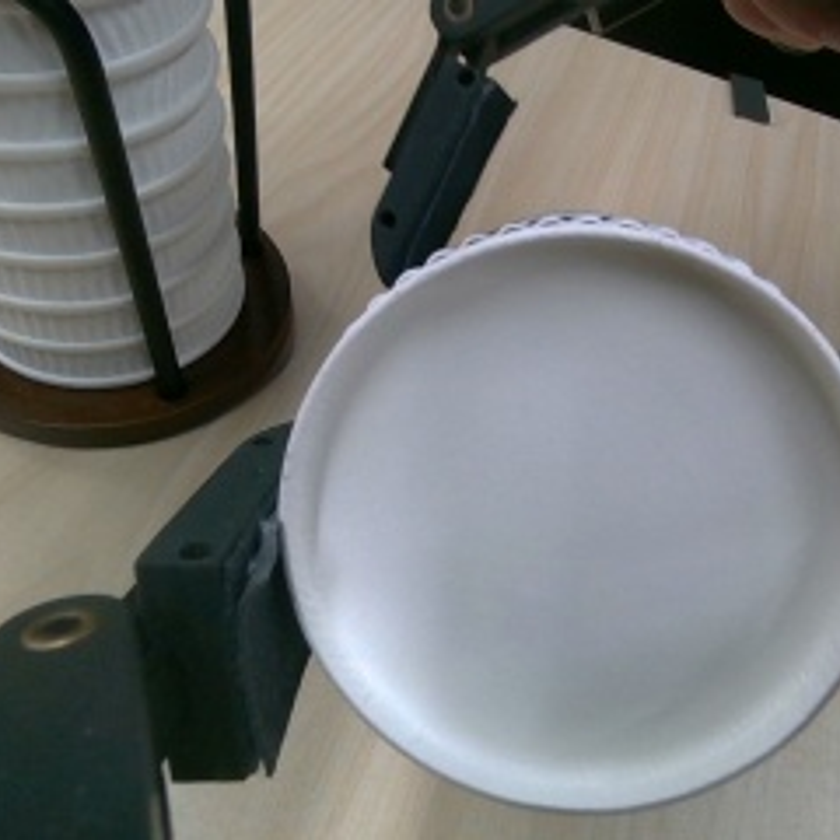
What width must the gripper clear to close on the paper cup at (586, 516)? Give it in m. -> 0.059
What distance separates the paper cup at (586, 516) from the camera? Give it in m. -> 0.078
